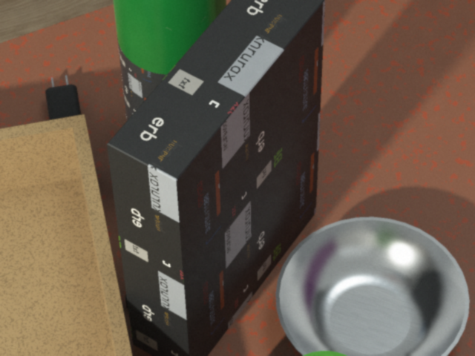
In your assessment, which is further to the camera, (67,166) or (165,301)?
(67,166)

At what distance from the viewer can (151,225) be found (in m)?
1.194

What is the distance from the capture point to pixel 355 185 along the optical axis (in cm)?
145.5

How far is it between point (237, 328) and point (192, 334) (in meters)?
0.081

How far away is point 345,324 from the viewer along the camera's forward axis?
1.372 metres

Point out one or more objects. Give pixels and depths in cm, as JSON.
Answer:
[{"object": "bowl", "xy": [372, 291], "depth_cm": 138.9}]

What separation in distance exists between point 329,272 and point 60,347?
0.227 metres

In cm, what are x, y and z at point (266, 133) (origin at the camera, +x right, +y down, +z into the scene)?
(2.1, -3.3, 123.6)

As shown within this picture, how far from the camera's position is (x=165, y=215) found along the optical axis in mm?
1170

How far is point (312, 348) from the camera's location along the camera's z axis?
1.344m

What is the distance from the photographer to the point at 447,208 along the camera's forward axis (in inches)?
56.71

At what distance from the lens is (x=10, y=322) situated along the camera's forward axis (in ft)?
4.523

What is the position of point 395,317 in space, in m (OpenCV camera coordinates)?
(0.128, 0.113, 1.375)

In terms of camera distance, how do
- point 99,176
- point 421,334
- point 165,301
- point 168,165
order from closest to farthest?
point 168,165, point 165,301, point 421,334, point 99,176

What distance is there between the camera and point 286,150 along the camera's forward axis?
4.247 ft

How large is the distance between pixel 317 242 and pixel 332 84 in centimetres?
19.3

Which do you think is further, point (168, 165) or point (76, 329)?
point (76, 329)

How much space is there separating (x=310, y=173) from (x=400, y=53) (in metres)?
0.216
